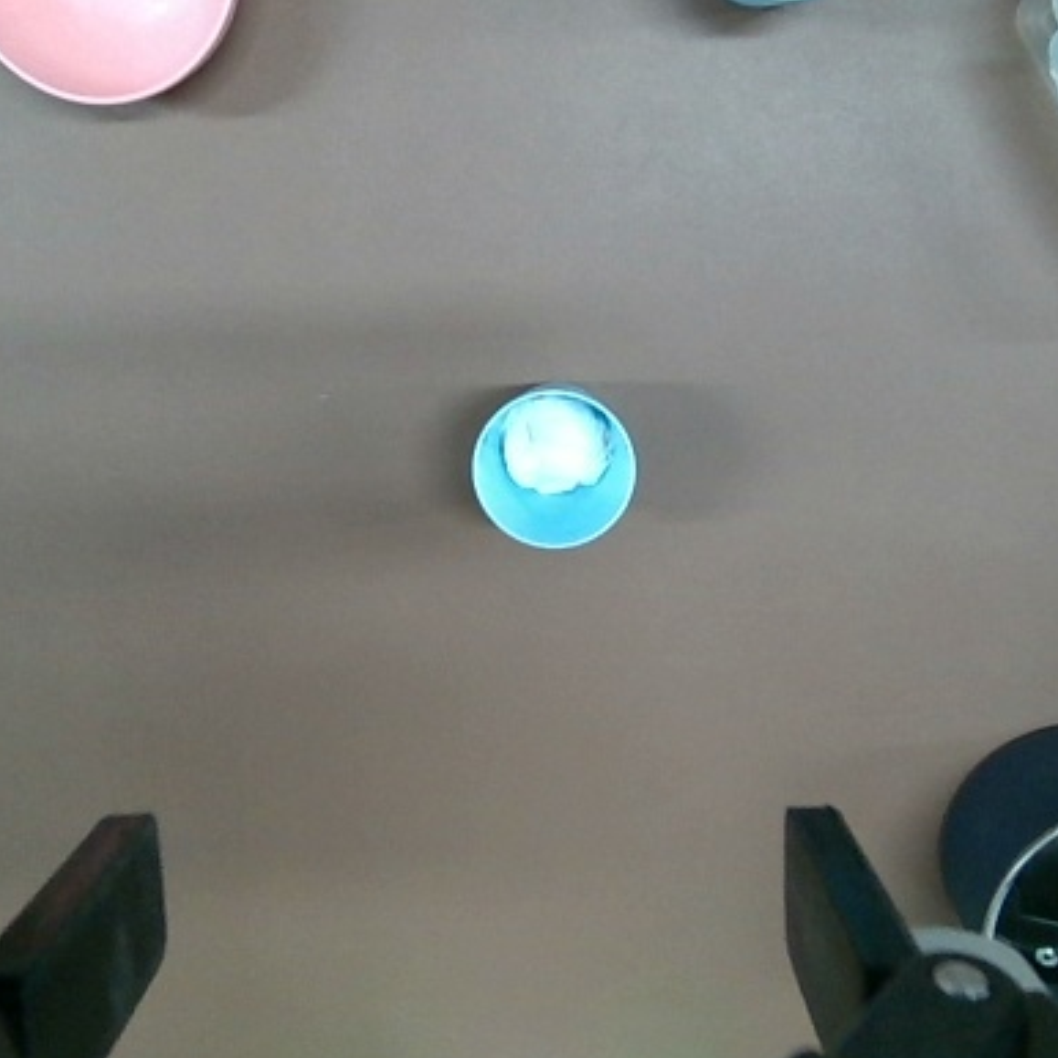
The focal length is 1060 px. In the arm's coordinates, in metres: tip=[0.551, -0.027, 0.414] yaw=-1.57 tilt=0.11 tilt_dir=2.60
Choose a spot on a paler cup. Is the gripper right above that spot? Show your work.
Paler cup: pixel (555, 470)
Where the gripper would land: (560, 393)
Error right in the image: about -0.003 m
Error up in the image: about -0.041 m
Image right, in the arm's axes = (cos(yaw), sin(yaw)) = (cos(-1.57), sin(-1.57)) = (0.001, -1.000)
Image up, in the arm's axes = (-sin(yaw), cos(yaw)) = (1.000, 0.001)
Move = error right * image right + error up * image up = -0.003 * (0.001, -1.000) + (-0.041) * (1.000, 0.001) = (-0.041, 0.003) m
New position = tip + move = (0.551, -0.027) + (-0.041, 0.003) = (0.510, -0.024) m
Length of the move = sqrt((-0.041)^2 + 0.003^2) = 0.041 m
Lined up (within 0.02 m)? 0.041 >= 0.02, so no
